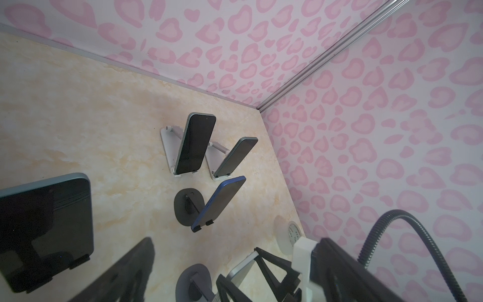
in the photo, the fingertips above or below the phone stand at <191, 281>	above
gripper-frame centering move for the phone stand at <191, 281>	8.9 cm to the left; 28.8 cm down
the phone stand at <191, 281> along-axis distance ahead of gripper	13.0 cm
